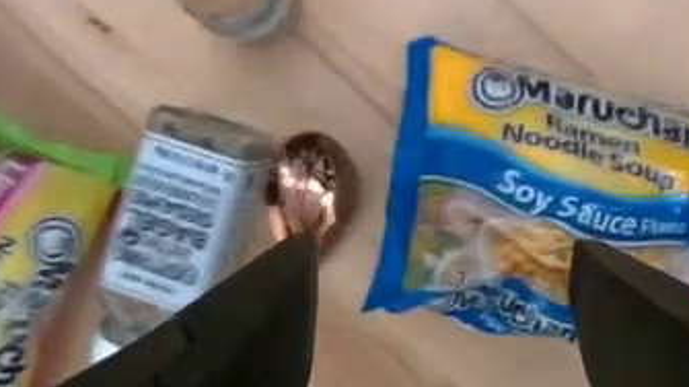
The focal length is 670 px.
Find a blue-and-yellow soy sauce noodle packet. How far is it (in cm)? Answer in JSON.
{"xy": [562, 223], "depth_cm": 23.6}
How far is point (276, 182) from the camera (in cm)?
27.7
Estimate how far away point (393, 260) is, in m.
0.244
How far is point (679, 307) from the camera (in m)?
0.078
